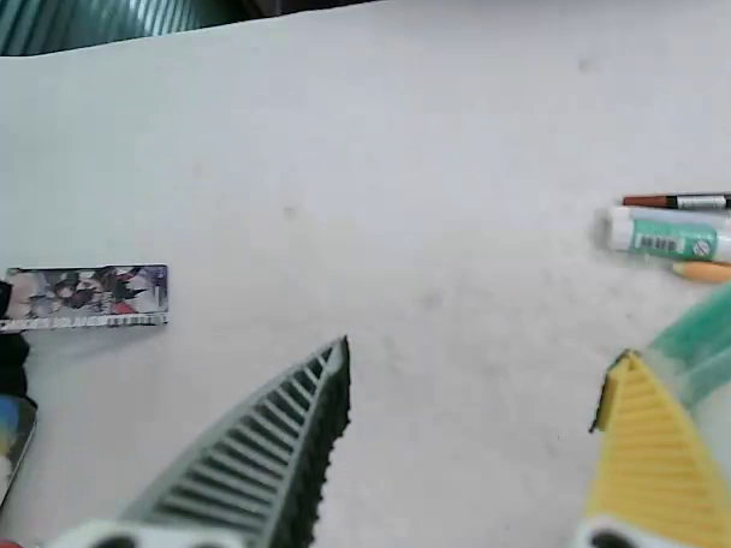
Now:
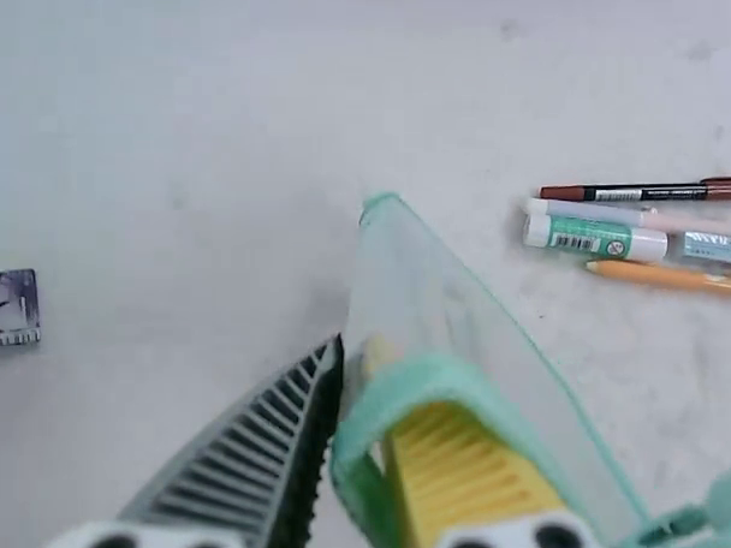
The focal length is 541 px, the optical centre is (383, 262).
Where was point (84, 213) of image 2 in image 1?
[213, 222]
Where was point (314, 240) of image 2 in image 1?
[407, 245]
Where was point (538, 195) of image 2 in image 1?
[620, 203]
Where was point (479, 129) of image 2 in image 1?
[562, 149]
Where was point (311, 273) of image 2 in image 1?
[404, 272]
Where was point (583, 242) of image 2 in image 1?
[668, 243]
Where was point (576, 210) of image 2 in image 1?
[659, 216]
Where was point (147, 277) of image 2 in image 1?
[261, 274]
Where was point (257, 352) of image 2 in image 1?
[353, 340]
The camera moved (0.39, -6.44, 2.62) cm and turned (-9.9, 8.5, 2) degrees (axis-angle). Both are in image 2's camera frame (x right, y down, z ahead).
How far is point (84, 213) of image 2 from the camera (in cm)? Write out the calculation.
Same point in image 1: (213, 222)
Lens distortion: small
Without the rotation = (213, 222) rotated by (9.9, -8.5, -2) degrees = (110, 128)
Shift in y = 128 - 213 = -85 px
Pixels from centre = 128 - 262 = -134 px
Depth = (focal length * move down - pixels from centre * move ahead) / shift = (541 * (-6.44) - (-134) * 2.62) / (-85) = (-3484.04 - (-351.08)) / (-85) = -3132.96 / (-85) = 36.9 cm
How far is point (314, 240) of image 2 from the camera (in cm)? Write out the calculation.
Same point in image 1: (407, 245)
Lens distortion: small
Without the rotation = (407, 245) rotated by (9.9, -8.5, -2) degrees = (324, 150)
Shift in y = 150 - 240 = -90 px
Pixels from centre = 150 - 262 = -112 px
Depth = (focal length * move down - pixels from centre * move ahead) / shift = (541 * (-6.44) - (-112) * 2.62) / (-90) = (-3484.04 - (-293.44)) / (-90) = -3190.6 / (-90) = 35.5 cm
